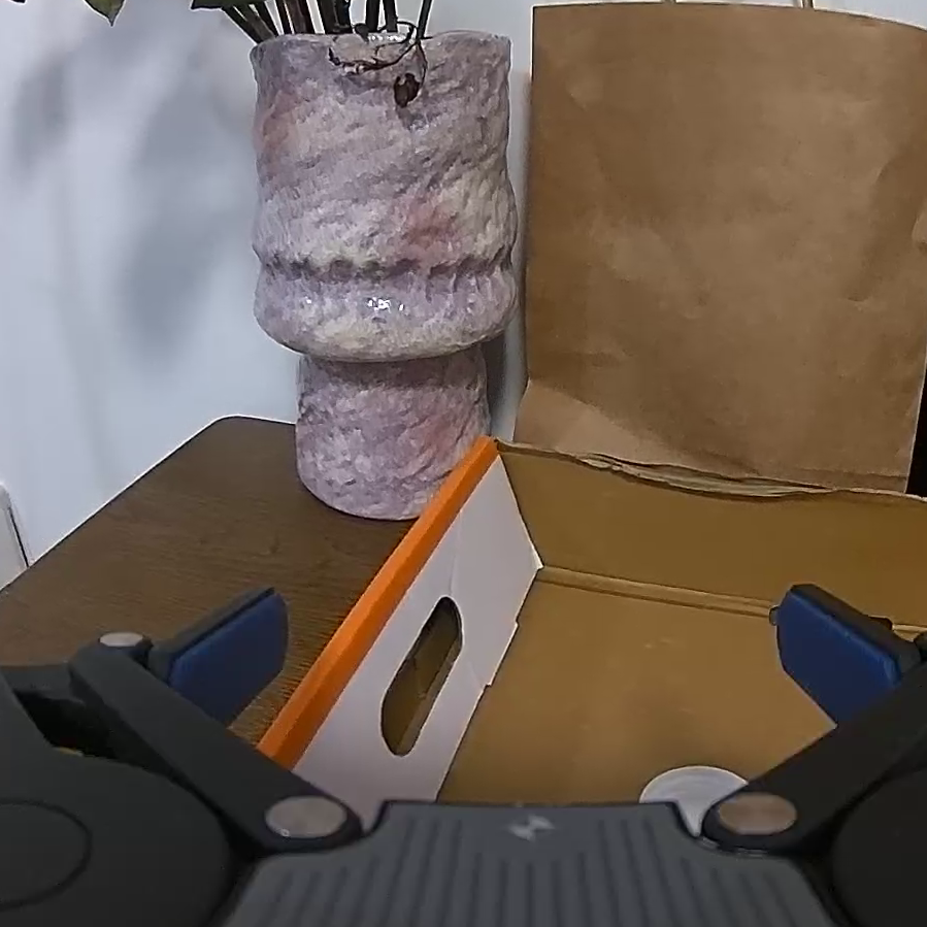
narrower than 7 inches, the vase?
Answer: yes
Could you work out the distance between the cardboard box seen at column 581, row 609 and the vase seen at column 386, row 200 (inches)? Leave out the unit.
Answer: 7.7
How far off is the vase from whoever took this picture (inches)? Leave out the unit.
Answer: 12.3
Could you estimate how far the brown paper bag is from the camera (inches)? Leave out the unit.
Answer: 13.1
